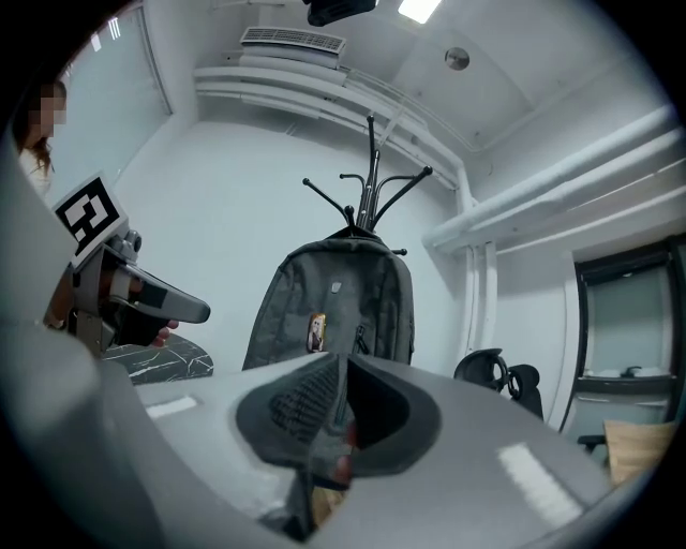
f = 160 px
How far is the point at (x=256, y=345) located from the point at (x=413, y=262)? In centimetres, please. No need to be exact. Around 141 cm.
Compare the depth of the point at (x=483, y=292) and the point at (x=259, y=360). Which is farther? My answer is the point at (x=483, y=292).
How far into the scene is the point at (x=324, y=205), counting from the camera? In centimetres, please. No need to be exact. That's 122 cm.
